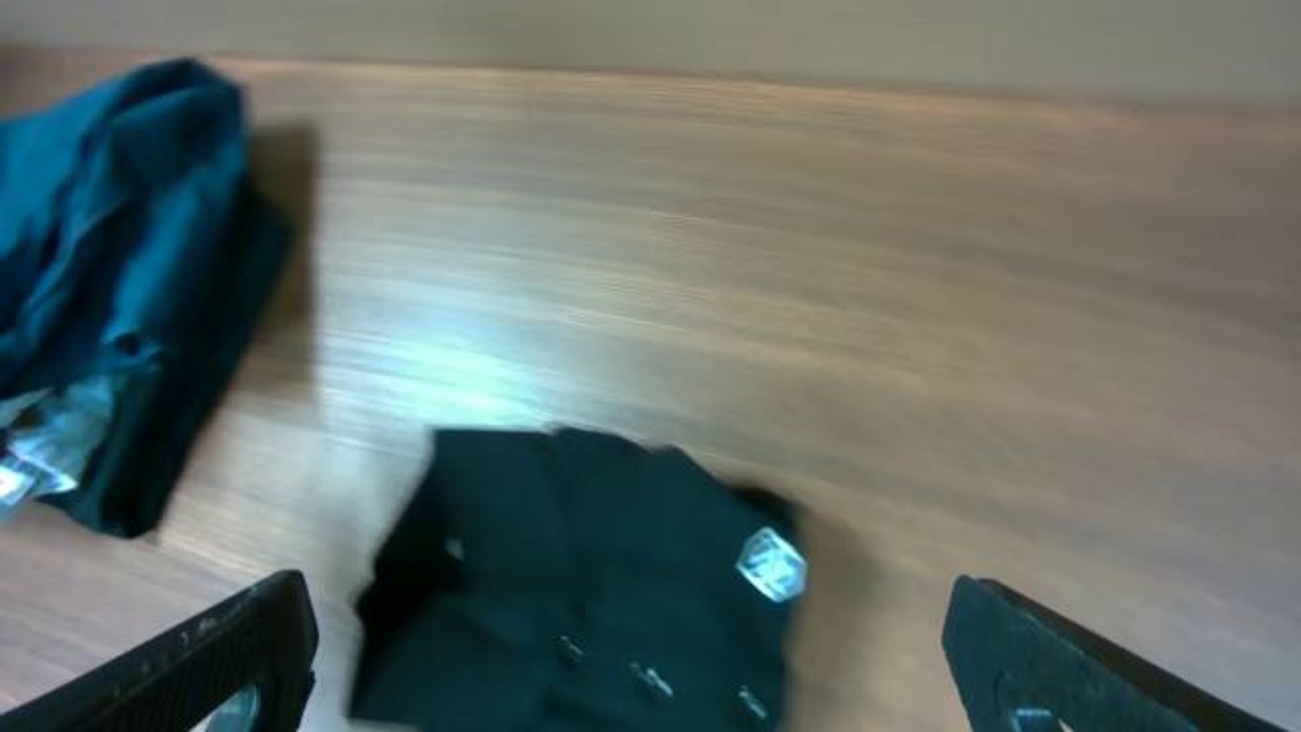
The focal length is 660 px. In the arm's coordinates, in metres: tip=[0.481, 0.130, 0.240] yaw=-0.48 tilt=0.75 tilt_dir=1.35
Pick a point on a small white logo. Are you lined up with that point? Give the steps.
Small white logo: at (769, 562)
Where the gripper would land if lowered vertically: (750, 578)
Gap right in the picture ≈ 0.007 m
Gap up in the picture ≈ 0.007 m
Picture right, in the arm's axes = (cos(yaw), sin(yaw)) = (cos(-0.48), sin(-0.48)) = (0.887, -0.462)
Picture up, in the arm's axes = (-sin(yaw), cos(yaw)) = (0.462, 0.887)
Move = gap right · picture right + gap up · picture up = 0.007 · (0.887, -0.462) + 0.007 · (0.462, 0.887) = (0.009, 0.003) m
New position = tip + move = (0.481, 0.130) + (0.009, 0.003) = (0.490, 0.133) m
Length of the move = √(0.009² + 0.003²) = 0.009 m
Lined up (within 0.02 m)? 0.009 < 0.02, so yes
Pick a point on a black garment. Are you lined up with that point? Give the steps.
Black garment: at (562, 611)
Where the gripper would land if lowered vertically: (750, 578)
Gap right in the picture ≈ -0.082 m
Gap up in the picture ≈ -0.014 m
Picture right, in the arm's axes = (cos(yaw), sin(yaw)) = (cos(-0.48), sin(-0.48)) = (0.887, -0.462)
Picture up, in the arm's axes = (-sin(yaw), cos(yaw)) = (0.462, 0.887)
Move = gap right · picture right + gap up · picture up = -0.082 · (0.887, -0.462) + (-0.014) · (0.462, 0.887) = (-0.079, 0.025) m
New position = tip + move = (0.481, 0.130) + (-0.079, 0.025) = (0.402, 0.155) m
Length of the move = √((-0.079)² + 0.025²) = 0.083 m
Lined up (within 0.02 m)? 0.083 ≥ 0.02, so no
